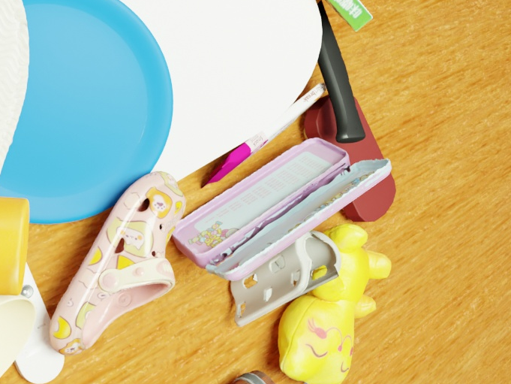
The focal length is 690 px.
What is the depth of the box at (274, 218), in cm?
72.4
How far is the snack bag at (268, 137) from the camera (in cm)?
79.3
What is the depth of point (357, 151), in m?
0.866
